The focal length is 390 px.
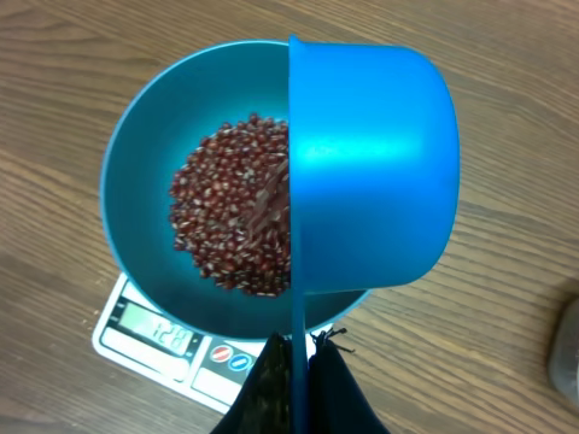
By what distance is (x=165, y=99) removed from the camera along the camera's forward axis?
0.768 ft

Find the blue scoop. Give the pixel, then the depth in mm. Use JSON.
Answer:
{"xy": [375, 169], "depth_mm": 96}

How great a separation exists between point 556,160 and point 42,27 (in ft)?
1.47

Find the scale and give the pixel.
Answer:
[158, 326]

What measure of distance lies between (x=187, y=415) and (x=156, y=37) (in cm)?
30.4

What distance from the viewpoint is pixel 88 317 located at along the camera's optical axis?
0.30m

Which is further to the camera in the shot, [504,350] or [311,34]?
[311,34]

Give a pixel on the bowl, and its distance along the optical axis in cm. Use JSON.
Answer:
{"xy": [136, 157], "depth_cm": 23.6}

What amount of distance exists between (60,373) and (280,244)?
196 mm

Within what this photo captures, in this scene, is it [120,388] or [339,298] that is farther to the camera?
[120,388]

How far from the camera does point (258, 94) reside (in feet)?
0.86

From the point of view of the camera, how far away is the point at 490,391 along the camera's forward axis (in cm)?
29.0

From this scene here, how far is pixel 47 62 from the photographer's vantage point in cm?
33.4

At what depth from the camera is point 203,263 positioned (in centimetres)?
25.7

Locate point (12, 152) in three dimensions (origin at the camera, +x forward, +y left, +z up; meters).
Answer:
(0.323, 0.221, 0.052)

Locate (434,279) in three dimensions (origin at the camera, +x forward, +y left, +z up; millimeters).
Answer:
(303, -115, -49)

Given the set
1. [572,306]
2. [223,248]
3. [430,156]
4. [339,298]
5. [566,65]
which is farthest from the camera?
[566,65]

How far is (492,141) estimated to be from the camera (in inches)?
12.58

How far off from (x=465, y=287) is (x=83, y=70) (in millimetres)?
359

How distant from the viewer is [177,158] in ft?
0.88
